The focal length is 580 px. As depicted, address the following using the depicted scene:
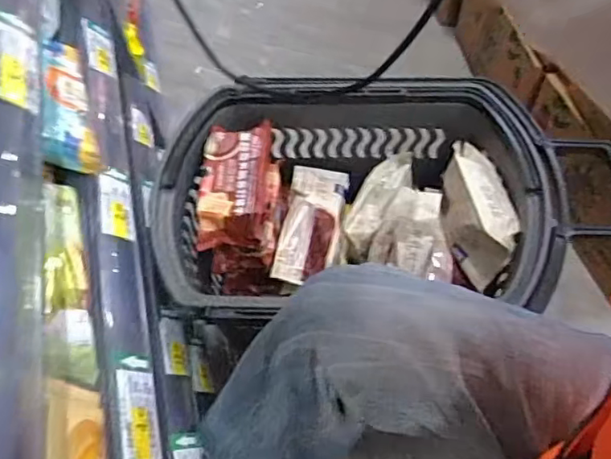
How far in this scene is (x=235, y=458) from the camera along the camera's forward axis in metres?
0.662

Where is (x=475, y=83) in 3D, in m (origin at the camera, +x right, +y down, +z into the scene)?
(0.234, -0.201, 0.795)

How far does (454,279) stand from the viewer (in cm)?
75.8

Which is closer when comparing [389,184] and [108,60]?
[108,60]

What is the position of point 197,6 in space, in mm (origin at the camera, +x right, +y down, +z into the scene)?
(-263, -543, 1409)

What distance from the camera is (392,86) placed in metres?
0.804

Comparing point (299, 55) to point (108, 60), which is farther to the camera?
point (299, 55)

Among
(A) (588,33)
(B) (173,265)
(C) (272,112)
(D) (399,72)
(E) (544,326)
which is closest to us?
(A) (588,33)

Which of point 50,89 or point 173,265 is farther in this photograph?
point 173,265

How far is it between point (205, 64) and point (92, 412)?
3.820ft

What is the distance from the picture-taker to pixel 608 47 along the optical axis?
281 millimetres

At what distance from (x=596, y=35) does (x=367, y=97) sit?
53.1 centimetres

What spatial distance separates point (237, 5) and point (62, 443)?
4.051ft

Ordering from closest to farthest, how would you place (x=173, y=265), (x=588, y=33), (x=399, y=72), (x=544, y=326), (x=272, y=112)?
(x=588, y=33) < (x=544, y=326) < (x=173, y=265) < (x=272, y=112) < (x=399, y=72)

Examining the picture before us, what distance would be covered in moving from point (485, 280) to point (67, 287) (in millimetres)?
490

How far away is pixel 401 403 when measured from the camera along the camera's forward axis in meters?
0.495

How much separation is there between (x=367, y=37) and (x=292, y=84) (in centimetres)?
62.8

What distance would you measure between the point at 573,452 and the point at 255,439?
1.032ft

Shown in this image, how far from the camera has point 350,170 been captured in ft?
2.953

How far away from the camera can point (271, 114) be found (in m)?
0.826

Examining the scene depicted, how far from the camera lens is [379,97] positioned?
0.798 metres

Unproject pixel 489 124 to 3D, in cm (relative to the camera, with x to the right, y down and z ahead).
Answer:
(25.0, -14.3, 78.9)

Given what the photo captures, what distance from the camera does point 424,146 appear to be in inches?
34.05
